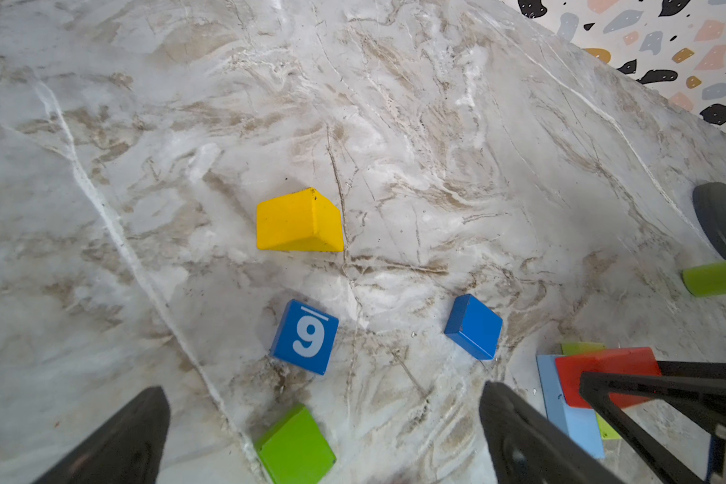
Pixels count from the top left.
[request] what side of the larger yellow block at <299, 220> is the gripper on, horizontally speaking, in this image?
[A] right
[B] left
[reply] A
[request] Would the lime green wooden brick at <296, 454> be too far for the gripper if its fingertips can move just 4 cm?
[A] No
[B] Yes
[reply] B
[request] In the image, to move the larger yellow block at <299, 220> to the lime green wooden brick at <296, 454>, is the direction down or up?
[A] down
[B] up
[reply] A
